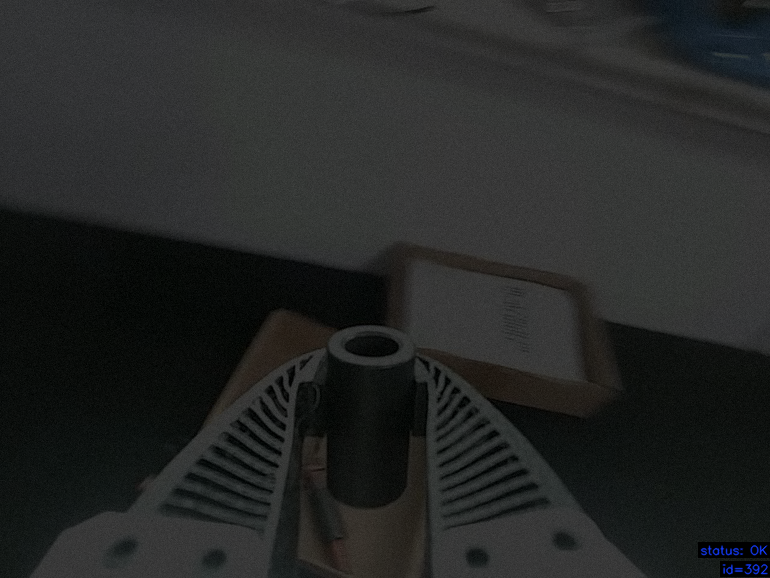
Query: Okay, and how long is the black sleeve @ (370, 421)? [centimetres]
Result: ~4.4cm
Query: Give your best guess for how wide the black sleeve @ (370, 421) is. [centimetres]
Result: ~2.0cm
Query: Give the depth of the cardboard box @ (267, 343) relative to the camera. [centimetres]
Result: ~42.2cm
